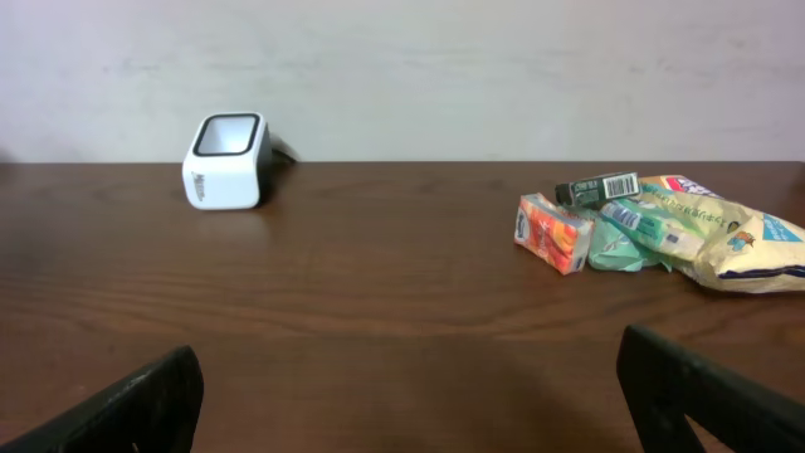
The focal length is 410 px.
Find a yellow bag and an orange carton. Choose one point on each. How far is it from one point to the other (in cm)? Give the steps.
Yellow bag: at (750, 256), depth ≈ 30.1 cm
Orange carton: at (551, 232), depth ≈ 36.8 cm
Difference across the image ≈ 12.5 cm
Depth difference = 36.8 - 30.1 = 6.7 cm
Straight-line distance = √(difference across the image² + depth difference²) = √(12.5² + 6.7²) = 14.2 cm
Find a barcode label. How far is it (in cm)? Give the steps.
Location: (621, 186)
Edge pixels: (605, 189), (636, 183)
Span in the image = √((636 - 605)² + (189 - 183)²) = 32 px
Actual span ≈ 3.0 cm
Depth = focal length · actual span / span in the image = 410 · 3.0 / 32 = 38.4 cm
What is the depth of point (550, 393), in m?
0.274
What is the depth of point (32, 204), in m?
0.524
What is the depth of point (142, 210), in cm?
50.5
